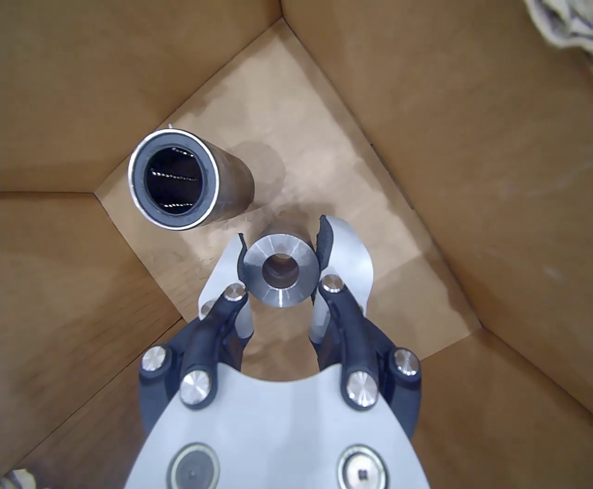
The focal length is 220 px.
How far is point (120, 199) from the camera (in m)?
0.191
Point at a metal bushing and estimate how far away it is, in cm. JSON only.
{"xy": [184, 182], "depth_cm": 14.8}
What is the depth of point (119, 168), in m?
0.187
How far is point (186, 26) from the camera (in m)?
0.117
